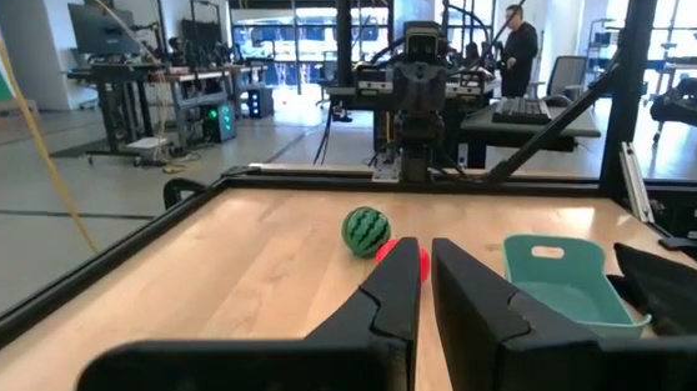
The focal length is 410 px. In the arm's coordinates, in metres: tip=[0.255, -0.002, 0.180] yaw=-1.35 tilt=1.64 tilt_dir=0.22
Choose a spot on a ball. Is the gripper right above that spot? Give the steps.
Ball: pixel (366, 230)
Going straight down, the gripper lands: below the picture
Error right in the picture ≈ -0.040 m
Error up in the picture ≈ 0.376 m
Picture right, in the arm's axes = (cos(yaw), sin(yaw)) = (cos(-1.35), sin(-1.35)) = (0.219, -0.976)
Picture up, in the arm's axes = (-sin(yaw), cos(yaw)) = (0.976, 0.219)
Move = error right × picture right + error up × picture up = -0.040 × (0.219, -0.976) + 0.376 × (0.976, 0.219) = (0.358, 0.121) m
New position = tip + move = (0.255, -0.002) + (0.358, 0.121) = (0.613, 0.119) m
Distance to move = √(0.358² + 0.121²) = 0.378 m
Lined up (within 0.02 m)? 0.378 ≥ 0.02, so no
